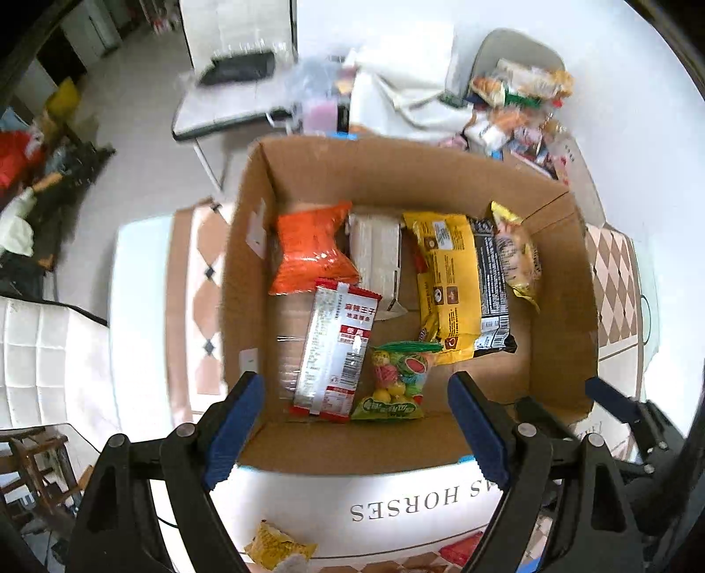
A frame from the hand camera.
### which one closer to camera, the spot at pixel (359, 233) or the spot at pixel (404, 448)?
the spot at pixel (404, 448)

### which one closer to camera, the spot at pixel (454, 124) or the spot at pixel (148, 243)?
the spot at pixel (148, 243)

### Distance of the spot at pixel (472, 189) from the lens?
241 millimeters

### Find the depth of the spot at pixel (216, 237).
269 millimeters

